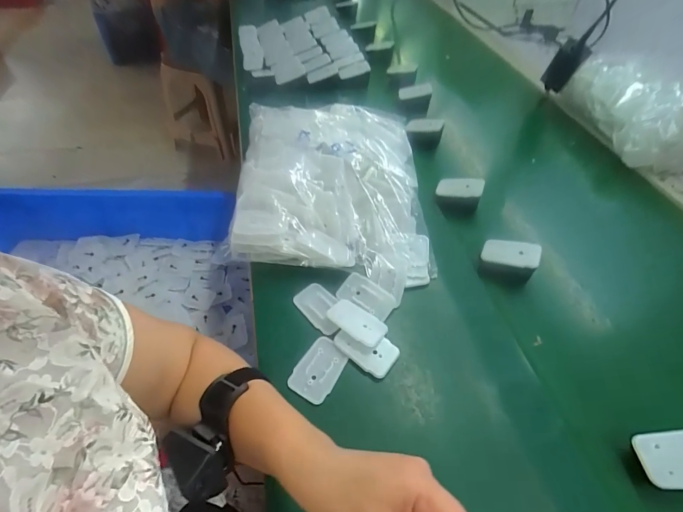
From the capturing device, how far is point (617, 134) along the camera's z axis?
2.022ft

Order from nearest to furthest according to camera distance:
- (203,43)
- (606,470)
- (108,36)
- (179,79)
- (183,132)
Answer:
(606,470) < (203,43) < (179,79) < (183,132) < (108,36)

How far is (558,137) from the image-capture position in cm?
71.8

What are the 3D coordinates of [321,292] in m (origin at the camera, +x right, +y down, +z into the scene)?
(-0.025, 0.046, 0.452)

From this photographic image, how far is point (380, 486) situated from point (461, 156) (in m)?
0.58

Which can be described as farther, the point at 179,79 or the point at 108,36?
the point at 108,36

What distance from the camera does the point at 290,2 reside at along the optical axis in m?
1.02

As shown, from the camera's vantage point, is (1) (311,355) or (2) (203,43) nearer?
(1) (311,355)

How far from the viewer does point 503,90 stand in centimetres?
93.4

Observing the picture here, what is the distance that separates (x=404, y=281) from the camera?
46.3 centimetres

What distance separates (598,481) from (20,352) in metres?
0.45

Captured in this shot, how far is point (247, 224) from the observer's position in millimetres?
459

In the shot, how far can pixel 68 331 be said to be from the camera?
0.19 metres

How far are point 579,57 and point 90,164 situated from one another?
1986mm

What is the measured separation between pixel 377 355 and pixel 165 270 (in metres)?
0.52

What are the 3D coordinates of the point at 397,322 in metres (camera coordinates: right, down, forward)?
(0.066, 0.079, 0.439)

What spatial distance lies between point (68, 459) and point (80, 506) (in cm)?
2.6

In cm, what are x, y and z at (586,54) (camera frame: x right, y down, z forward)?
(42.9, -35.4, 64.2)

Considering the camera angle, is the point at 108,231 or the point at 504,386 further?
the point at 108,231

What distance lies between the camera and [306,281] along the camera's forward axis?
1.518ft

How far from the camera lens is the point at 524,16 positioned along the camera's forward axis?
35.72 inches

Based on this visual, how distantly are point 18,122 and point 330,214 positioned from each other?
1989 mm

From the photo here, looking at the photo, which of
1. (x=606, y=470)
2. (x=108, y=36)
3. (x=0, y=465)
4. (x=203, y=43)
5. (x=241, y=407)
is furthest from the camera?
(x=108, y=36)
